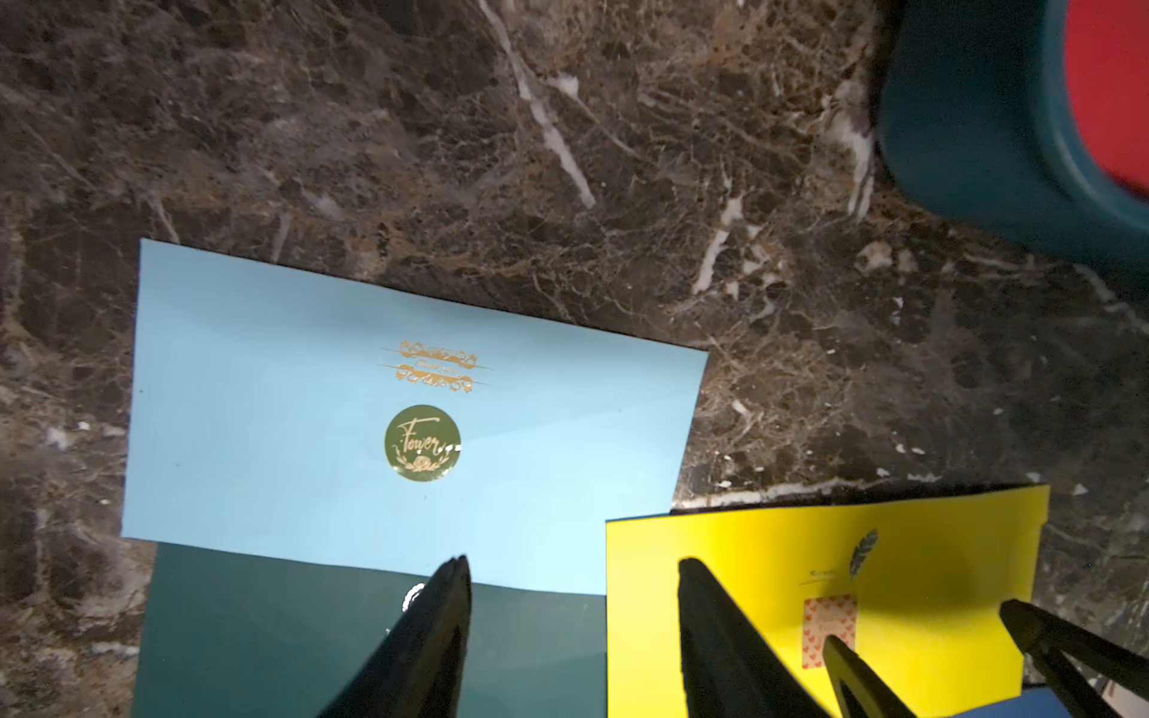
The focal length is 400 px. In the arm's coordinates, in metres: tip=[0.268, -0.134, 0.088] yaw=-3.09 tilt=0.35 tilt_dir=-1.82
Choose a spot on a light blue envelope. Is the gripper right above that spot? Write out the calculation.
Light blue envelope: at (280, 404)
Spot straight below the gripper: (545, 449)
Offset right in the picture ≈ -0.104 m
Offset up in the picture ≈ 0.020 m
Picture right, in the arm's axes = (cos(yaw), sin(yaw)) = (cos(-3.09), sin(-3.09)) = (-0.999, -0.052)
Picture up, in the arm's axes = (-sin(yaw), cos(yaw)) = (0.052, -0.999)
Move = offset right × picture right + offset up × picture up = -0.104 × (-0.999, -0.052) + 0.020 × (0.052, -0.999) = (0.105, -0.015) m
New position = tip + move = (0.268, -0.134) + (0.105, -0.015) = (0.373, -0.149) m
Distance to move = √(0.105² + (-0.015)²) = 0.106 m
Lined up (within 0.02 m)? 0.106 ≥ 0.02, so no
